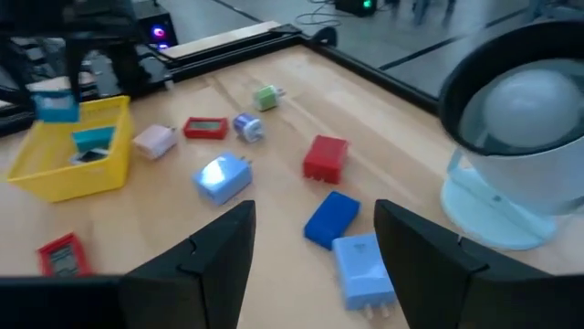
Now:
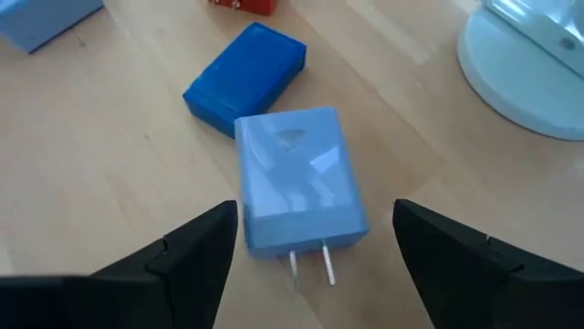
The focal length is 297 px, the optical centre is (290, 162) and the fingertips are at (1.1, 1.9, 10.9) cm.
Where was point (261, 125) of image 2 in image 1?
[345, 242]
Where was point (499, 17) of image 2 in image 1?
[460, 184]
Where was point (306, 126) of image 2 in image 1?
[366, 242]
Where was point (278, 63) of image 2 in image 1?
[348, 212]
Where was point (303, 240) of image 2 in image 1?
[370, 293]
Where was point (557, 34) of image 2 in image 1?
[492, 194]
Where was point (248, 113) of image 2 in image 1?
[337, 236]
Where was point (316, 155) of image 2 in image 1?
[371, 256]
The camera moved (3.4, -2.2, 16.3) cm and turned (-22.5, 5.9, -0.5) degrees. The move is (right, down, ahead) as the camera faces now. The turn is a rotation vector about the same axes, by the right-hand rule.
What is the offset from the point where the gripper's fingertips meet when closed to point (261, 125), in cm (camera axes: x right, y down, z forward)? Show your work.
In image 1: (345, 242)
Lens distortion: small
Corrected for the turn = (345, 242) rotated by (22.5, -5.9, 0.5) degrees = (312, 123)
Parallax in x = 312 - 261 = 51 px
Pixels from centre = 312 - 290 = 22 px
Depth = (focal length * move right - pixels from centre * move ahead) / parallax = (297 * 3.4 - 22 * 16.3) / 51 = (1009.8 - 358.6) / 51 = 651.2 / 51 = 12.8 cm
Right of the camera = (x - centre x) * depth / focal length = (261 - 290) * 12.8 / 297 = -1.2 cm
Down from the camera = (y - centre y) * depth / focal length = (125 - 162) * 12.8 / 297 = -1.6 cm
From the fingertips = (right, down, depth) - fingertips = (-1.2, -1.6, 12.8) - (1.1, 1.9, 10.9) = (-2.3, -3.5, 1.9) cm
Between the fingers? no
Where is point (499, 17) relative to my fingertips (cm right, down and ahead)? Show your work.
In image 1: (460, 184)
Lens distortion: small
Corrected for the turn = (460, 184) rotated by (22.5, -5.9, 0.5) degrees = (428, 67)
Parallax in x = 428 - 499 = -71 px
Pixels from centre = 428 - 290 = 138 px
Depth = (focal length * move right - pixels from centre * move ahead) / parallax = (297 * 3.4 - 138 * 16.3) / (-71) = (1009.8 - 2249.4) / (-71) = -1239.6 / (-71) = 17.5 cm
Right of the camera ~ 12.5 cm
Down from the camera ~ -8.6 cm
From the fingertips = (right, down, depth) - fingertips = (12.5, -8.6, 17.5) - (1.1, 1.9, 10.9) = (11.4, -10.5, 6.6) cm
Between the fingers? no
